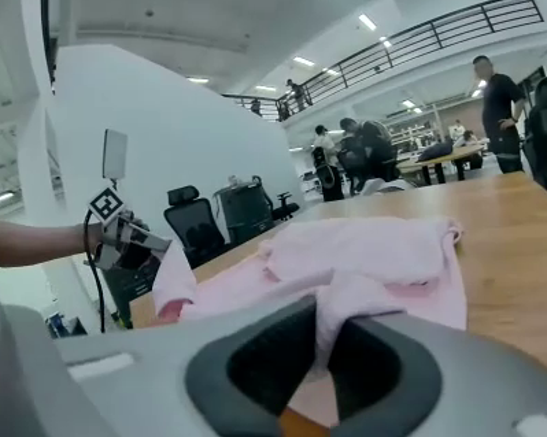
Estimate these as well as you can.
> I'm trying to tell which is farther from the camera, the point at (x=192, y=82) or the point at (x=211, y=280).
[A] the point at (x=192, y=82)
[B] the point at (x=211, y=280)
A
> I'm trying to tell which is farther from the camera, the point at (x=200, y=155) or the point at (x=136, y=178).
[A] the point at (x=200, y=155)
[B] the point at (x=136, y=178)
A
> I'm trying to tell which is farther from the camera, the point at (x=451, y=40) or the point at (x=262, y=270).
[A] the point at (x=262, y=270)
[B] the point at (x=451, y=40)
B
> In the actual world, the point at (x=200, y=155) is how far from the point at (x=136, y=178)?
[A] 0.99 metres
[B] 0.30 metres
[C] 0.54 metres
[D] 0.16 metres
A
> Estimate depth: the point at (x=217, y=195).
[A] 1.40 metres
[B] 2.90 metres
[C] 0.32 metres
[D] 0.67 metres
B
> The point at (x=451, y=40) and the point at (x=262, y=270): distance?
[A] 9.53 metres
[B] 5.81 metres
B
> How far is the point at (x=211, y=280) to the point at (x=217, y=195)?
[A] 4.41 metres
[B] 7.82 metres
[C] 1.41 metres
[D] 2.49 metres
D
